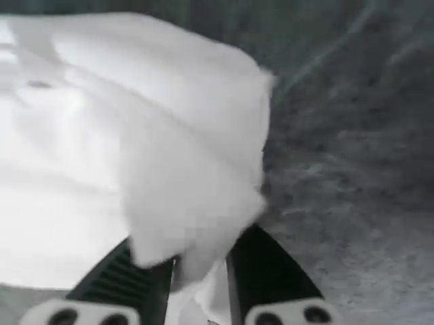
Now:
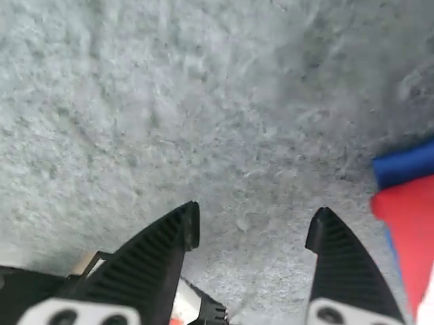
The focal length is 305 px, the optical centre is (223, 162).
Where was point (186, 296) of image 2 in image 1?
out of view
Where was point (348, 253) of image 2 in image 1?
on the gripper
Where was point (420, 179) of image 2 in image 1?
out of view
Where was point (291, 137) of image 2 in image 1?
[341, 169]
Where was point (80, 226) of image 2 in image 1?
hidden
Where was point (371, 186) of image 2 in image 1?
out of view
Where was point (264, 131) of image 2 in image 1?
[305, 167]
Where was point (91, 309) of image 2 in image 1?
on the gripper
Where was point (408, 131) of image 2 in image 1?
out of view
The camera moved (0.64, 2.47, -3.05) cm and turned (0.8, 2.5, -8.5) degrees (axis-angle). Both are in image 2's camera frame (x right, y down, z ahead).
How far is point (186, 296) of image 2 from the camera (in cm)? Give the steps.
In image 1: out of view, so can't triangulate
Depth by eye ~ 25.9 cm
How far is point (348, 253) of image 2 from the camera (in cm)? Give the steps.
In image 1: it moves with the camera, so can't triangulate
Depth by eye ~ 9.8 cm
